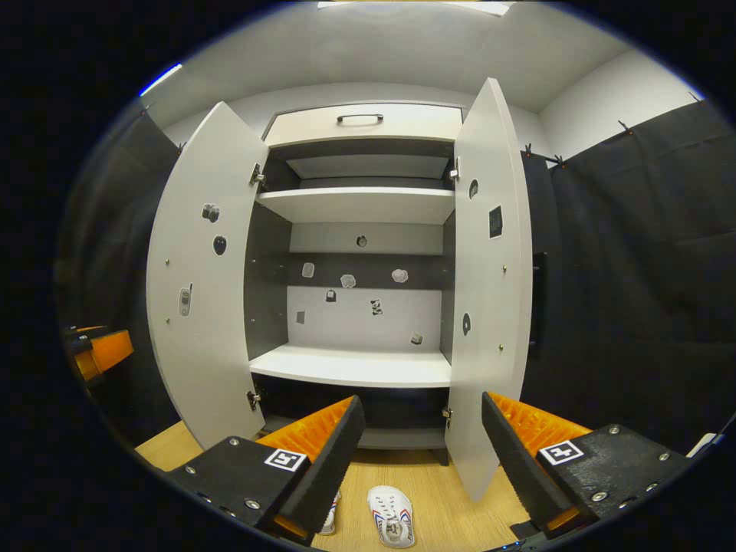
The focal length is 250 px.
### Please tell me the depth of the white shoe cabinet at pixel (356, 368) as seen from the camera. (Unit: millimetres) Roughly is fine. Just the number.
530

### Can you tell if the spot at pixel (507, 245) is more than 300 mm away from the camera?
no

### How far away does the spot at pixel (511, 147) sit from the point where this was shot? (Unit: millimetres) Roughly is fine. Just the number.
216

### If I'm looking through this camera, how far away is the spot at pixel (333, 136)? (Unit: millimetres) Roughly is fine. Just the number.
520

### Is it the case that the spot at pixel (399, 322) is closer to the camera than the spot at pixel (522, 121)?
yes

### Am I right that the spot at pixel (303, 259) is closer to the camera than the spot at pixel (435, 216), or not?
no

